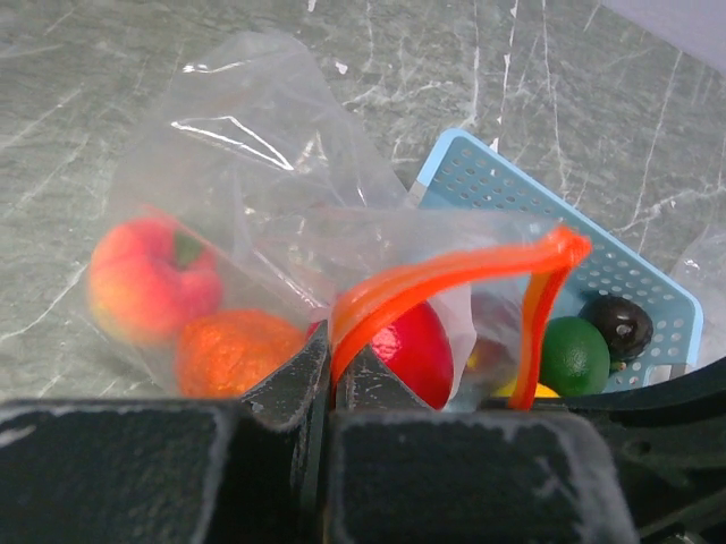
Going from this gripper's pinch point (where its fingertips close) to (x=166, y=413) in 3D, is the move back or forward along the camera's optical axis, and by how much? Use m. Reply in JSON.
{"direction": "back", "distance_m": 0.112}

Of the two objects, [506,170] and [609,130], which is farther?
[609,130]

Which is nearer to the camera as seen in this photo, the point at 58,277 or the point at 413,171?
the point at 58,277

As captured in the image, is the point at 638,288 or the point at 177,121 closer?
the point at 177,121

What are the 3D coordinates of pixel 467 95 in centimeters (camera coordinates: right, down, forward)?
(11.4, -19.2, 47.4)

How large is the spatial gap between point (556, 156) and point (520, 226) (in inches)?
6.31

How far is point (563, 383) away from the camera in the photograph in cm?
36.5

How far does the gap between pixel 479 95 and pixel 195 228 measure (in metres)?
0.329

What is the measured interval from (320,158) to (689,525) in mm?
348

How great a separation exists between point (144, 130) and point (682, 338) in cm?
49.2

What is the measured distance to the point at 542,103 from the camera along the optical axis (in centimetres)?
50.9

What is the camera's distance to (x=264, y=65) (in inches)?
15.84

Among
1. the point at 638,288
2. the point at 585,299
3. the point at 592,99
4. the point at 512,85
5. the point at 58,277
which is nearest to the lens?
the point at 58,277

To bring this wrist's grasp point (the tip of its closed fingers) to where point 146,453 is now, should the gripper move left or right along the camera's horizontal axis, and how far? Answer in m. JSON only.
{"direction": "left", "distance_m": 0.018}

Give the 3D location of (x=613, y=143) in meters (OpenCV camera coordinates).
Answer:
(0.305, -0.160, 0.534)

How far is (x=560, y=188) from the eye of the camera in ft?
1.604

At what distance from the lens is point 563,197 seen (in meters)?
0.487

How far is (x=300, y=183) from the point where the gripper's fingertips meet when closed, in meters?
0.267

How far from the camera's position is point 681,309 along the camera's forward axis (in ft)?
1.324

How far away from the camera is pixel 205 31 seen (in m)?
0.389

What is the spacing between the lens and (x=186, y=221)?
0.352 m

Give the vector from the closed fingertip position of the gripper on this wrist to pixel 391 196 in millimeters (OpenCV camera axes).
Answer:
(26, -91, 259)

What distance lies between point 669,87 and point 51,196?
2.395ft

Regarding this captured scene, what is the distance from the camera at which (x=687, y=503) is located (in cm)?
16.3

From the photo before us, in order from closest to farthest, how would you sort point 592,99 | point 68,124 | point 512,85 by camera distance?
point 68,124
point 512,85
point 592,99

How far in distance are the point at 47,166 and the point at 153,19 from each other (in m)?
0.157

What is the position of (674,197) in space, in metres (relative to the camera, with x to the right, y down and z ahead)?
(0.392, -0.097, 0.550)
